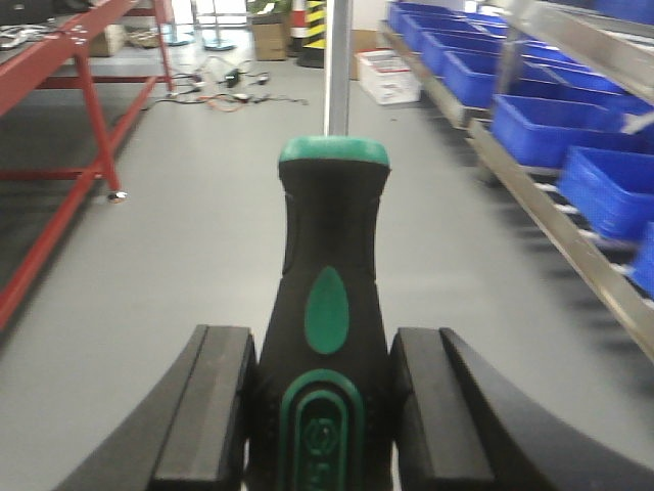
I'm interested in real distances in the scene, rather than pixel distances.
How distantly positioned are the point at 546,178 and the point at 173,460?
195.7cm

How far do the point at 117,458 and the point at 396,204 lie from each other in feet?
7.468

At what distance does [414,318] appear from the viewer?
1707mm

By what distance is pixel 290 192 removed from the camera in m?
0.117

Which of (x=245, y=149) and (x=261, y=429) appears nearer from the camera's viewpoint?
(x=261, y=429)

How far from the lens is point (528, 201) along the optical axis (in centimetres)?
176.5

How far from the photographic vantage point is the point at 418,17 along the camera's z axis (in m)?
3.279

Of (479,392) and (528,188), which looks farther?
(528,188)

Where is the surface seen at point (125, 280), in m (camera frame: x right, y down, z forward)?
(-0.729, 0.190, 1.844)

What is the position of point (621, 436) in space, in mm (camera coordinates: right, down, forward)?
(784, 552, 1351)

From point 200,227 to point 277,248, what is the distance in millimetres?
362

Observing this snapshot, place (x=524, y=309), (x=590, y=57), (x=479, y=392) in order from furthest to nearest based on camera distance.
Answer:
(x=524, y=309) → (x=590, y=57) → (x=479, y=392)

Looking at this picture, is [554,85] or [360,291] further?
[554,85]

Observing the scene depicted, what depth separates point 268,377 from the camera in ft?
0.330

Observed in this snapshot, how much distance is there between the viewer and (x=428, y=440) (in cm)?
8.0

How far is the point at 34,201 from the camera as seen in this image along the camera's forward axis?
2.249m

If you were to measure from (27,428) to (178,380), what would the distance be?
5.136 ft

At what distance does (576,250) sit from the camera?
4.968 ft

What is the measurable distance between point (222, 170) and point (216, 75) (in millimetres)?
1496

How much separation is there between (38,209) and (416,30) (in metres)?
2.243

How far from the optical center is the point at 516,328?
1674mm

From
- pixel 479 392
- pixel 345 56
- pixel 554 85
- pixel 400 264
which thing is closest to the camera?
pixel 479 392

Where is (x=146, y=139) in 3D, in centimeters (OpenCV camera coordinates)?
(-99.9, -49.4, 282.7)
